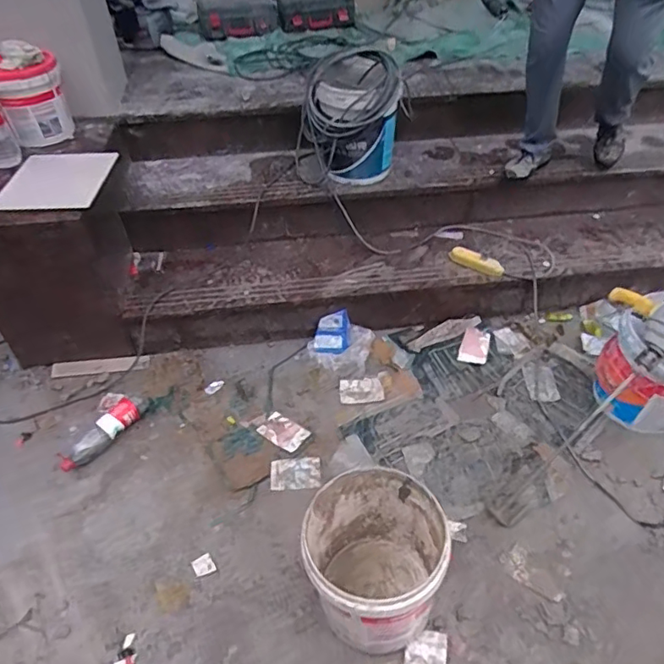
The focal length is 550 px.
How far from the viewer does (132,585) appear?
1445mm

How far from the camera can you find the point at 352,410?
181.1 centimetres

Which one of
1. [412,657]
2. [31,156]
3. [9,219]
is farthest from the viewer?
[31,156]

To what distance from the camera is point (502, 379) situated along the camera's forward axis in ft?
6.167

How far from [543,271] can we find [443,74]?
3.054 ft

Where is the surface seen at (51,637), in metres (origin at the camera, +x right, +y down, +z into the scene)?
(-0.707, 0.768, 1.374)

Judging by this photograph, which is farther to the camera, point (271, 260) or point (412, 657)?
point (271, 260)

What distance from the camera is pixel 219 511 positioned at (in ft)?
5.214

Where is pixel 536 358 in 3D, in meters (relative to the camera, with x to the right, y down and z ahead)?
(0.724, 0.093, 1.929)

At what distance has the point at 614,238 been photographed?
2.090 meters

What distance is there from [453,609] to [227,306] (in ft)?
3.879

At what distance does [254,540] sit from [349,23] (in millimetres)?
2318

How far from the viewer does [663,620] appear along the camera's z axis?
134.9 centimetres

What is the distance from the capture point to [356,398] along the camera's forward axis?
6.036ft

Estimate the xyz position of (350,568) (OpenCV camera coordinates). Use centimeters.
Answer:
(4.9, 62.6, 144.1)

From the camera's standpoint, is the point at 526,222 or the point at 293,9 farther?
the point at 293,9

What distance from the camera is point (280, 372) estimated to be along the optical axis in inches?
76.57

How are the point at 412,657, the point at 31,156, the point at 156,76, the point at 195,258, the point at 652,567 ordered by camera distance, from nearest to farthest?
1. the point at 412,657
2. the point at 652,567
3. the point at 31,156
4. the point at 195,258
5. the point at 156,76

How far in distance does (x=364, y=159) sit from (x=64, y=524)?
4.966 ft

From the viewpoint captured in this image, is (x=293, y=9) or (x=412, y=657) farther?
(x=293, y=9)

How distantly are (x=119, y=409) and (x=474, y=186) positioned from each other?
1487 millimetres

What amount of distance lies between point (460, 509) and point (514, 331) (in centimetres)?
74.3

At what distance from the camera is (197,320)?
194.3 cm
